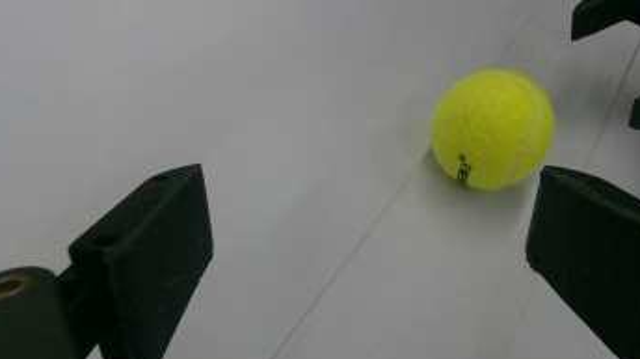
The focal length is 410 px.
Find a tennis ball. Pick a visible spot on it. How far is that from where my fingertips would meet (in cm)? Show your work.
Where the fingertips would meet: at (362, 205), depth ≈ 10.8 cm
Tennis ball: at (493, 121), depth ≈ 20.2 cm
Forward = object depth - fingertip depth = 20.2 - 10.8 = 9.4 cm
Right of the fingertips ≈ 7.0 cm
Down from the fingertips ≈ -4.6 cm
Straight-line distance = sqrt(forward^2 + right^2 + down^2) = sqrt(9.4^2 + 7.0^2 + (-4.6)^2) = 12.6 cm
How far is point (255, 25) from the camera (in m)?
0.29
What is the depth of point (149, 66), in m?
0.26
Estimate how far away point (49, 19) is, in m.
0.27
